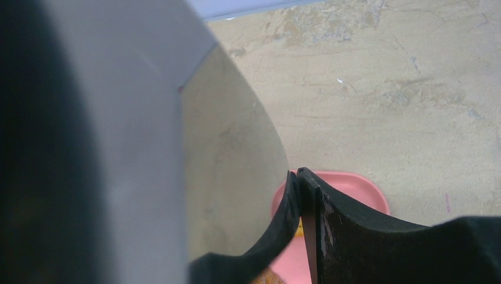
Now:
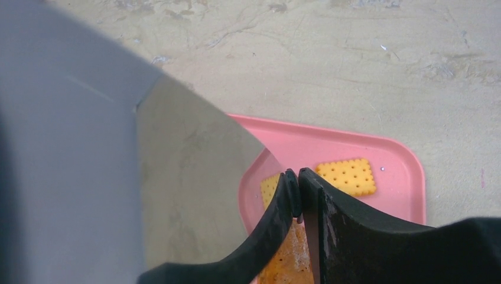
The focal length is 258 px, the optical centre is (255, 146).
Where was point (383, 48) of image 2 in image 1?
[339, 81]
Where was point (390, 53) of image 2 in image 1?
[347, 86]
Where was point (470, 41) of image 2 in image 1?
[420, 66]
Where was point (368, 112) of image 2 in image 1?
[330, 146]
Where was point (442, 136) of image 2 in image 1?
[404, 164]
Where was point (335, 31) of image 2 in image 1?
[293, 69]
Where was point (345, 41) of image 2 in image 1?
[302, 78]
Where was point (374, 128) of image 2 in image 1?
[338, 163]
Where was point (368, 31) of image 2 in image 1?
[324, 66]
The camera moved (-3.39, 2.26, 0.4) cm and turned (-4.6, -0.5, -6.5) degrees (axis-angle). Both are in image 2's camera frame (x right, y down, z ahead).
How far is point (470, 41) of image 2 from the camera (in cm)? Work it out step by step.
Same point in image 1: (420, 66)
Lens distortion: small
With the camera's turn undone = (420, 66) rotated by (4.6, 0.5, 6.5) degrees = (437, 62)
Parallax in x = 437 - 470 = -33 px
Pixels from centre = 437 - 255 = 182 px
Depth = (focal length × move right - pixels from centre × move ahead) / parallax = (258 × (-3.39) - 182 × 0.4) / (-33) = (-874.62 - 72.8) / (-33) = -947.42 / (-33) = 28.7 cm
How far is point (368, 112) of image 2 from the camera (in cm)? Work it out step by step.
Same point in image 1: (330, 146)
Lens distortion: small
With the camera's turn undone = (330, 146) rotated by (4.6, 0.5, 6.5) degrees = (333, 134)
Parallax in x = 333 - 368 = -35 px
Pixels from centre = 333 - 255 = 78 px
Depth = (focal length × move right - pixels from centre × move ahead) / parallax = (258 × (-3.39) - 78 × 0.4) / (-35) = (-874.62 - 31.2) / (-35) = -905.82 / (-35) = 25.9 cm
